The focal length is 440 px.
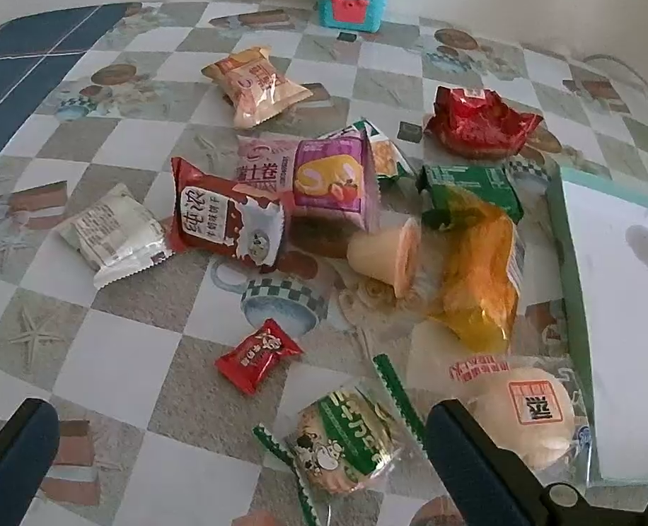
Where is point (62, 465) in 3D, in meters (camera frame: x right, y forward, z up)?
(-0.142, 0.192, -0.115)

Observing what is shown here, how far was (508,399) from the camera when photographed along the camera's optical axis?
7.53 inches

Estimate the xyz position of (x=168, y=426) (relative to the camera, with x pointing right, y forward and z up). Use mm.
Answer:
(-83, 214, -90)

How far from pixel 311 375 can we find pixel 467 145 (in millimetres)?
209

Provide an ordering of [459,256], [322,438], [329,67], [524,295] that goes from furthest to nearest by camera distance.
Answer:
[329,67] → [524,295] → [459,256] → [322,438]

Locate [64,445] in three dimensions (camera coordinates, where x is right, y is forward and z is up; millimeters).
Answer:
(-144, 199, -105)

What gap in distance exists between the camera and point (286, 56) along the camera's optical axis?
417 mm

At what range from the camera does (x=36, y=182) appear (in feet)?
1.006

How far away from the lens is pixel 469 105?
29.9cm

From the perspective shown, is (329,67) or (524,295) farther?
(329,67)

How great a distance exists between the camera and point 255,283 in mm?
268

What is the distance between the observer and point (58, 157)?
0.323 m

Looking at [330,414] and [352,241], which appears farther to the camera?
[352,241]

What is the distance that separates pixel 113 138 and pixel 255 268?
0.189 meters

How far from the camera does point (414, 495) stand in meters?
0.205

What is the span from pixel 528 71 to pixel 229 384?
1.547 ft

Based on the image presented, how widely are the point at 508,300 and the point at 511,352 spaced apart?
0.045 meters

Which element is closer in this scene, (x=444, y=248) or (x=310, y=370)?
(x=310, y=370)

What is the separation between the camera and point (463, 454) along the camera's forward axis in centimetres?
8.9

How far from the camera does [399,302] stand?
0.879 feet

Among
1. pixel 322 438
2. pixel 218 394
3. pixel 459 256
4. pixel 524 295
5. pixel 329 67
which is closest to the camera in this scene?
pixel 322 438

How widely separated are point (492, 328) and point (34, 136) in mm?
417

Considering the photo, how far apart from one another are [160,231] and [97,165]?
0.113 meters
